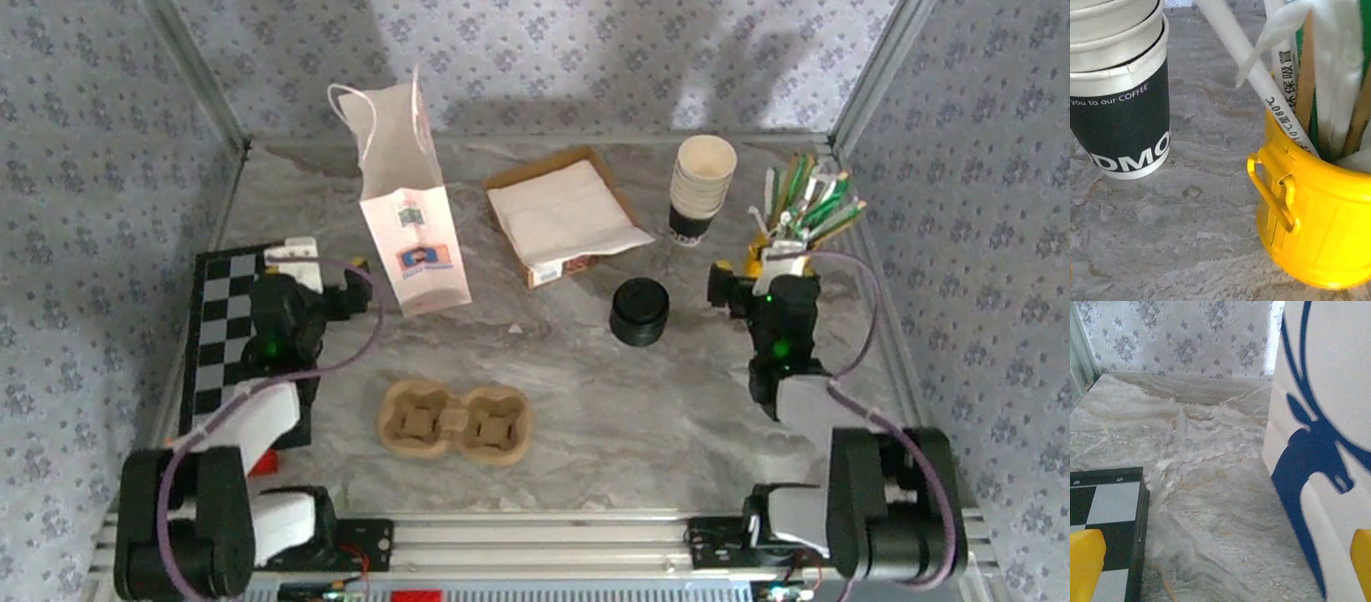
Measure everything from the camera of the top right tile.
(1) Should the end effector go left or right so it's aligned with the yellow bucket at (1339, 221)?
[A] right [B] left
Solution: [A]
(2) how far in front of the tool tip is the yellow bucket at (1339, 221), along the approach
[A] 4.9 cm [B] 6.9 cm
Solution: [A]
